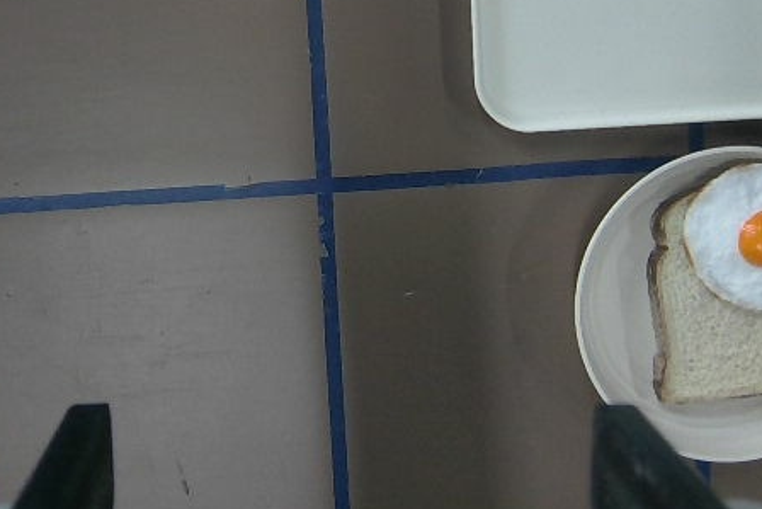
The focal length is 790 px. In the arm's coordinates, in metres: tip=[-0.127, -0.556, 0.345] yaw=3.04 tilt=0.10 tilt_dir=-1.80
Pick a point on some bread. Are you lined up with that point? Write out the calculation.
Bread: at (720, 349)
Where the gripper would land: (303, 220)
Error right in the picture ~ 0.258 m
Error up in the picture ~ -0.085 m
Picture right, in the arm's axes = (cos(yaw), sin(yaw)) = (cos(3.04), sin(3.04)) = (-0.995, 0.101)
Picture up, in the arm's axes = (-sin(yaw), cos(yaw)) = (-0.101, -0.995)
Move = error right * picture right + error up * picture up = 0.258 * (-0.995, 0.101) + (-0.085) * (-0.101, -0.995) = (-0.248, 0.111) m
New position = tip + move = (-0.127, -0.556) + (-0.248, 0.111) = (-0.375, -0.445) m
Distance to move = sqrt((-0.248)**2 + 0.111**2) = 0.272 m
Lined up (within 0.02 m)? 0.272 >= 0.02, so no
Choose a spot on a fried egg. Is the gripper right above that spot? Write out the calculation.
Fried egg: at (754, 223)
Where the gripper would land: (303, 220)
Error right in the picture ~ 0.273 m
Error up in the picture ~ -0.005 m
Picture right, in the arm's axes = (cos(yaw), sin(yaw)) = (cos(3.04), sin(3.04)) = (-0.995, 0.101)
Picture up, in the arm's axes = (-sin(yaw), cos(yaw)) = (-0.101, -0.995)
Move = error right * picture right + error up * picture up = 0.273 * (-0.995, 0.101) + (-0.005) * (-0.101, -0.995) = (-0.271, 0.033) m
New position = tip + move = (-0.127, -0.556) + (-0.271, 0.033) = (-0.398, -0.523) m
Distance to move = sqrt((-0.271)**2 + 0.033**2) = 0.273 m
Lined up (within 0.02 m)? 0.273 >= 0.02, so no
